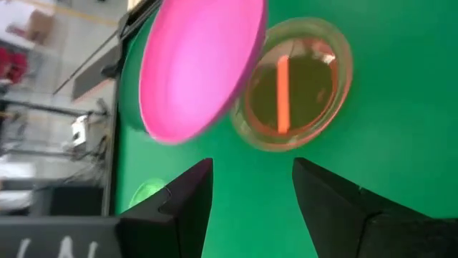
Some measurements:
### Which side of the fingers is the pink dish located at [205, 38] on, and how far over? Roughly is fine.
Roughly 4 cm to the left.

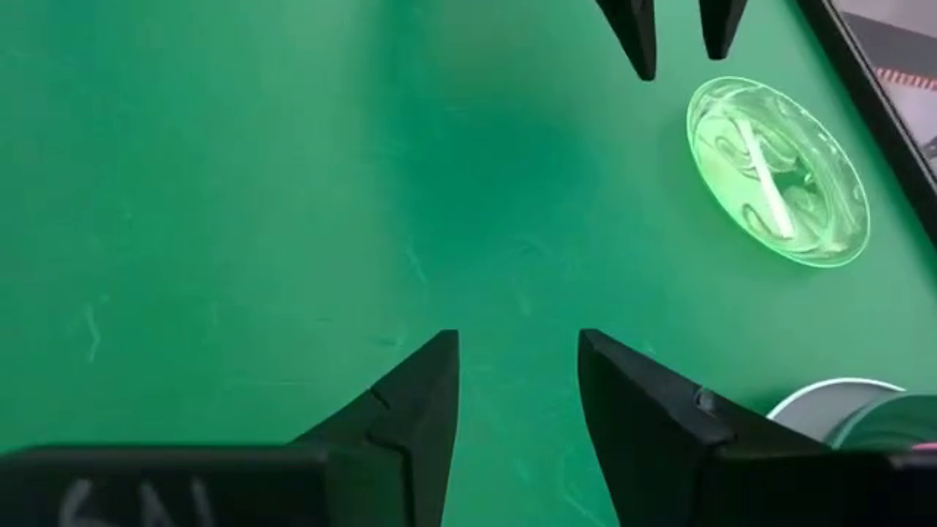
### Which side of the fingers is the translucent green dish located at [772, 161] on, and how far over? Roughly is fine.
Roughly 21 cm to the right.

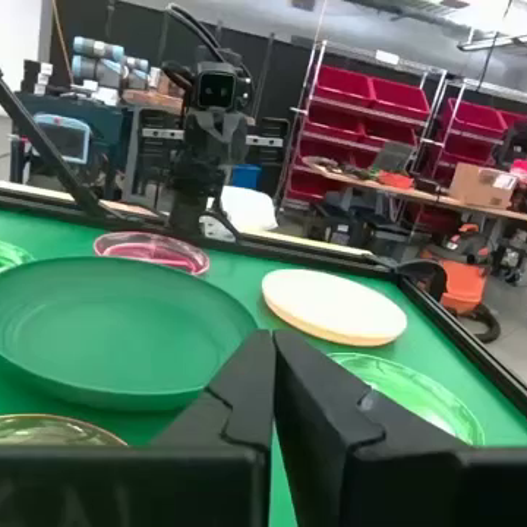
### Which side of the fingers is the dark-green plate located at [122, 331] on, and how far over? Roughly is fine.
Roughly 11 cm to the left.

